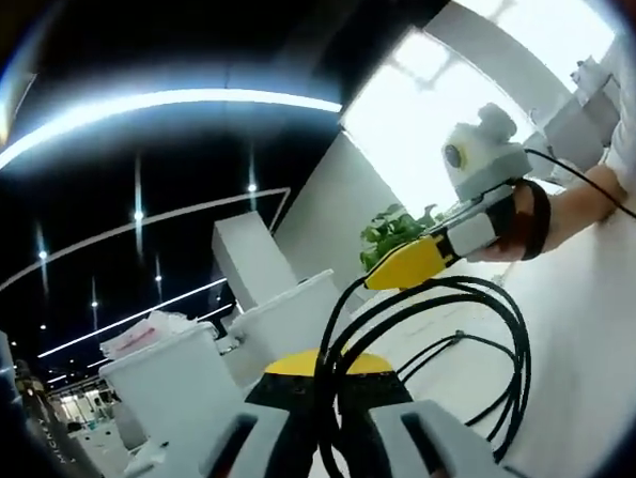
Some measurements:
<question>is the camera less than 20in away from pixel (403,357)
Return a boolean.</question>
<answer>True</answer>
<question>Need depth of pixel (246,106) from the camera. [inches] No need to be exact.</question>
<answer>81</answer>
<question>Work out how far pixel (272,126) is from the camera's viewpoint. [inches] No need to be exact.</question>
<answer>99</answer>
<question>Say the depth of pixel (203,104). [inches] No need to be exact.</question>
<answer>69</answer>
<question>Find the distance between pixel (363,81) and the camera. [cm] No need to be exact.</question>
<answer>241</answer>
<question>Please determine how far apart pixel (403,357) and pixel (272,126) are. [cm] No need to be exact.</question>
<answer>279</answer>
